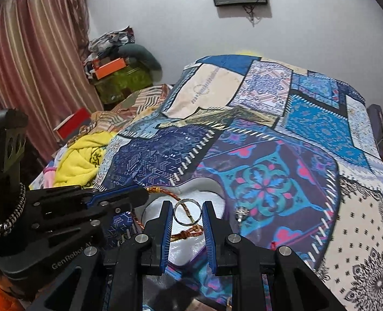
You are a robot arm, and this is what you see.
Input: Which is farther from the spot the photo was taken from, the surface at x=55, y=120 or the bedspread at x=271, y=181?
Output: the surface at x=55, y=120
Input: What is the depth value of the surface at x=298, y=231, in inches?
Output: about 5.6 in
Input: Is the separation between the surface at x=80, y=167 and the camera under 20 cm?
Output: no
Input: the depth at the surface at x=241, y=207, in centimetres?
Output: about 17.7 cm
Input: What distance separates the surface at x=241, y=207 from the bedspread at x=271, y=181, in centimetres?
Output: about 4.9 cm
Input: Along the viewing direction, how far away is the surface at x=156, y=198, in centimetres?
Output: about 18.5 cm
